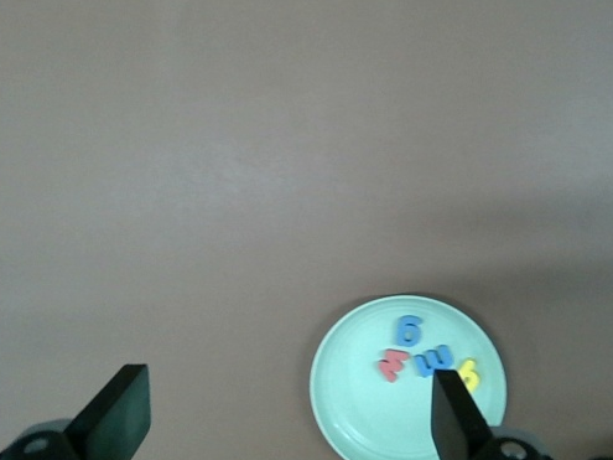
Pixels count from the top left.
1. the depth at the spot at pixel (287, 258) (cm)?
Its depth is about 53.4 centimeters.
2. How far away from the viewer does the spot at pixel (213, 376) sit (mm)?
555 millimeters.
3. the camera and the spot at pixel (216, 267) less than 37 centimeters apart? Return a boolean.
false
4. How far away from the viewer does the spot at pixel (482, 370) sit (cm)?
Approximately 50.6 centimeters.
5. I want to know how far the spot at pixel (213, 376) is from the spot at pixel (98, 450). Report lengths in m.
It's about 0.453 meters.
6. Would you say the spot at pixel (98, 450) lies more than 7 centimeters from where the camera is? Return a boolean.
true
